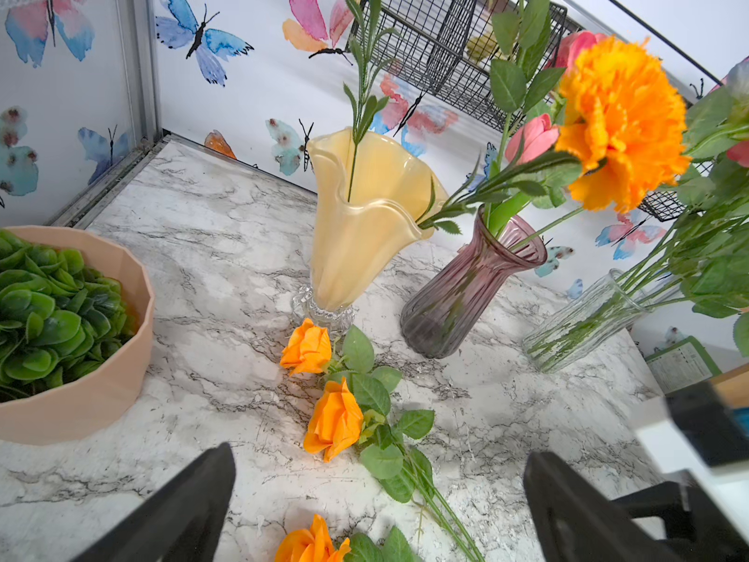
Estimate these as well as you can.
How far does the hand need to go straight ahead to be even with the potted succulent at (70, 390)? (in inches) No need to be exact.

3 in.

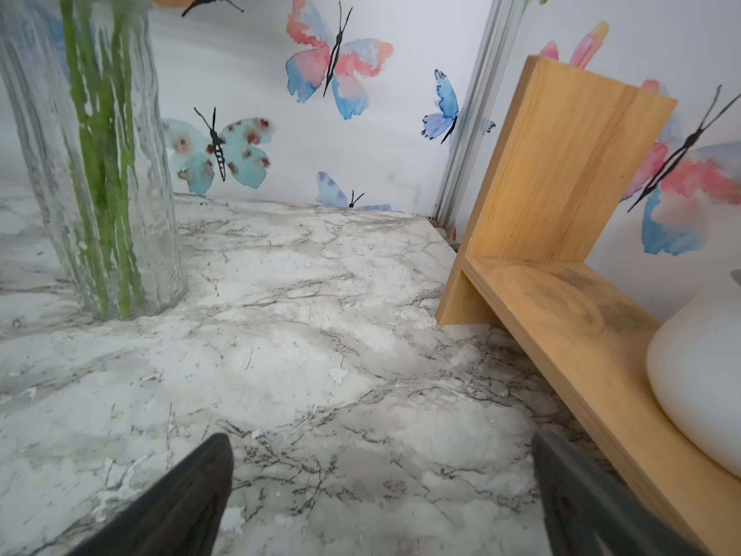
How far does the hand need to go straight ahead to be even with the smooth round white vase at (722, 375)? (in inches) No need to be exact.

2 in.

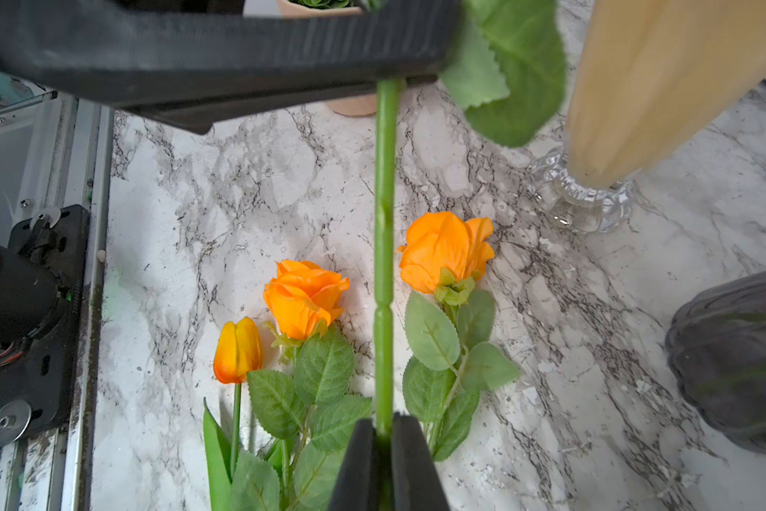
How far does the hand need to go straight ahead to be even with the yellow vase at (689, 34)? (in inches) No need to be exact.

5 in.

